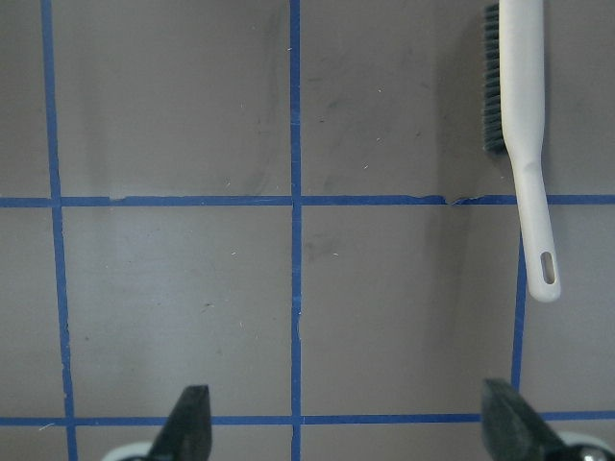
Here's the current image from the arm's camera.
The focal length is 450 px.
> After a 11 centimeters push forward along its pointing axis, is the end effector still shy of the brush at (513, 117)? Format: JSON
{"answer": true}
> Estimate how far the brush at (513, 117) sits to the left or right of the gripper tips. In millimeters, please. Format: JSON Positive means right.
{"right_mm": 164}
